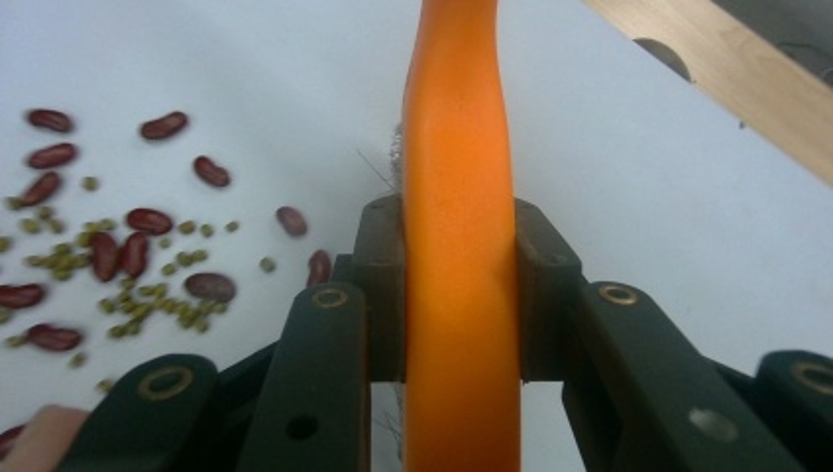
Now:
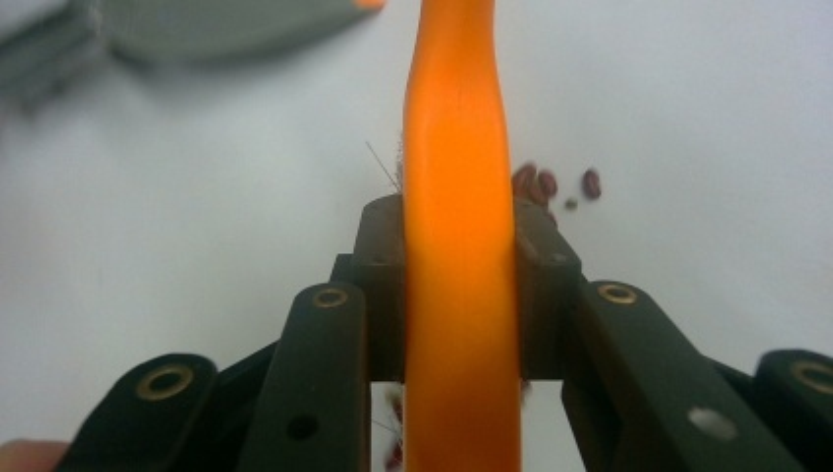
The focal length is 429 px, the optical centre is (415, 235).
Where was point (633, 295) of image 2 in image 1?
on the gripper
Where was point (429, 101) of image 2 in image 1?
moved
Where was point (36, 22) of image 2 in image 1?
out of view
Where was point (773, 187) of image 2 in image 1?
hidden
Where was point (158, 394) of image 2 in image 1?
on the gripper
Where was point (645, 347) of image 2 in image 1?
on the gripper
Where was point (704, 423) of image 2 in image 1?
on the gripper
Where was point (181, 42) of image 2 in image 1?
out of view
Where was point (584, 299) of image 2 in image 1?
on the gripper
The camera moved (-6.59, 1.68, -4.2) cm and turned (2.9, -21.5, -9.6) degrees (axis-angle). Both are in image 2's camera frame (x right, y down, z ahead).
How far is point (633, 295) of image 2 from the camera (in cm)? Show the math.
In image 1: it moves with the camera, so can't triangulate
Depth ≈ 7.2 cm
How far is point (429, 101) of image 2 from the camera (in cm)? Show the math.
In image 1: it moved, so can't triangulate
Depth ≈ 7.5 cm
